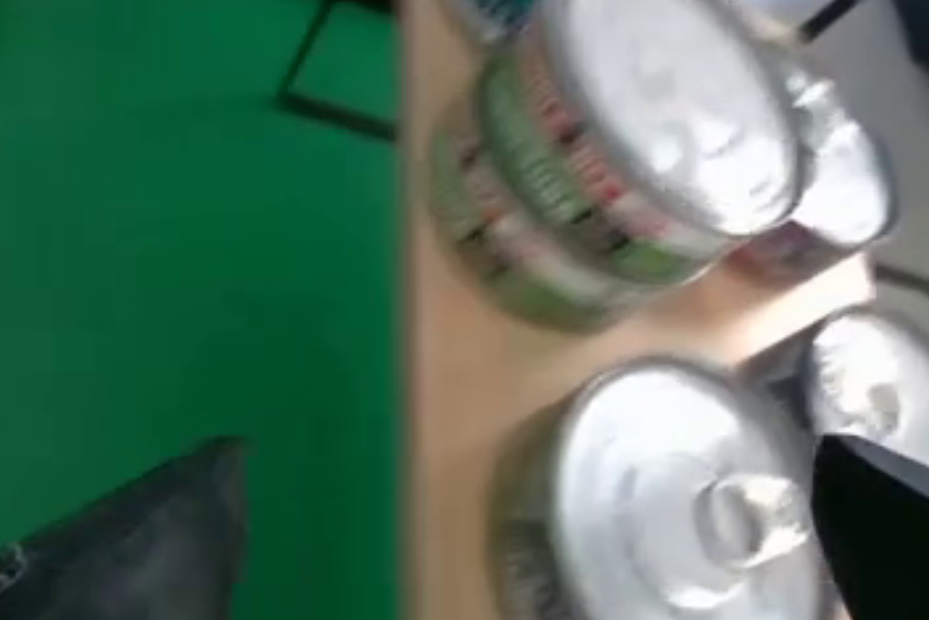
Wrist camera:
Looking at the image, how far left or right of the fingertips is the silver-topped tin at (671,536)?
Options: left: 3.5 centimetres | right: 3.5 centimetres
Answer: right: 3.5 centimetres
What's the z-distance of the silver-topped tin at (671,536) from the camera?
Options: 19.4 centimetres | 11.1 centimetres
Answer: 19.4 centimetres
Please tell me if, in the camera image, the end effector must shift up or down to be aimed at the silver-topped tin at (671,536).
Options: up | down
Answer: down
